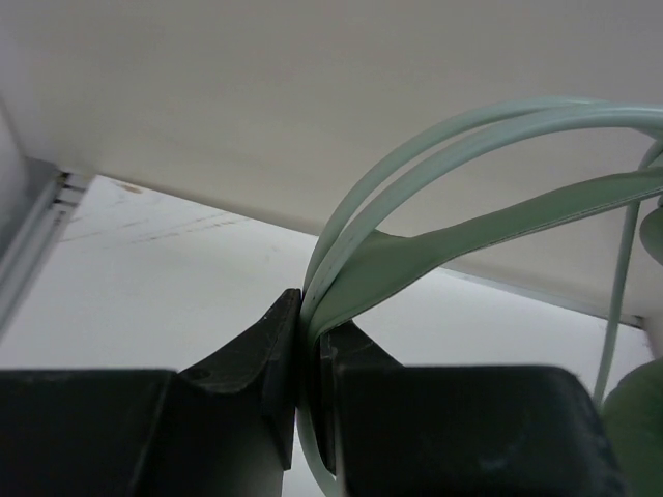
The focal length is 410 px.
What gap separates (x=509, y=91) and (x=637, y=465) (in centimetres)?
39.4

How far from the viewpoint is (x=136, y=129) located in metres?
0.54

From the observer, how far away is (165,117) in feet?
1.71

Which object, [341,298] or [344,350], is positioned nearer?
[344,350]

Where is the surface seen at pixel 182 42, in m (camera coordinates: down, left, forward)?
(-0.226, 0.162, 0.429)

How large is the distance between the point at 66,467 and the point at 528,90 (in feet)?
1.67

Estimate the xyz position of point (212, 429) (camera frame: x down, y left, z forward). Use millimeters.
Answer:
(19, 13, 43)

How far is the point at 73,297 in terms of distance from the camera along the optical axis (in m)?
0.53

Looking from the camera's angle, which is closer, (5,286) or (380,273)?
(380,273)

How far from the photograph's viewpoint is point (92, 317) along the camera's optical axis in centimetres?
53.1

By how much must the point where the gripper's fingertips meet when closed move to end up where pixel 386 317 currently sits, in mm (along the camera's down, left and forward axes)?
(88, -93, 520)

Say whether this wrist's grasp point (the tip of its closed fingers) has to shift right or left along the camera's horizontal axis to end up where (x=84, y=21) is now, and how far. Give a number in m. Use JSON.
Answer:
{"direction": "left", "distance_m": 0.255}

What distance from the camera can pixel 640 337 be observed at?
85.1cm

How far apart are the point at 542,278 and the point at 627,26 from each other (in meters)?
0.50

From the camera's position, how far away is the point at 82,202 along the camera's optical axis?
0.60 meters

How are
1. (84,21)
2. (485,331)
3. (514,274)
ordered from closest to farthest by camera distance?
(84,21), (485,331), (514,274)

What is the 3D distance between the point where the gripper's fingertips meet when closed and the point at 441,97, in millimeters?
386

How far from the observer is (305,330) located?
0.12 meters

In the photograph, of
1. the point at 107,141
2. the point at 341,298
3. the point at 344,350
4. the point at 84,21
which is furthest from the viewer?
the point at 107,141

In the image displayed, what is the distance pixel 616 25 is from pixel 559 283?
1.745ft

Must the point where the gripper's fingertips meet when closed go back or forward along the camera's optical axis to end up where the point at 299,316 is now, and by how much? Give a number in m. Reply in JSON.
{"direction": "back", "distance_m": 0.030}

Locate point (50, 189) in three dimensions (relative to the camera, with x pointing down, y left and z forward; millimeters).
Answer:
(-99, 438, 618)

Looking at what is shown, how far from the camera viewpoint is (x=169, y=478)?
3.2cm

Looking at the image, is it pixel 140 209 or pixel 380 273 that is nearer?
pixel 380 273

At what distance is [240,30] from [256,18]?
0.89 inches

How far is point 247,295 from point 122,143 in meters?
0.28

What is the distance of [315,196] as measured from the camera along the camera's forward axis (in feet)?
2.07
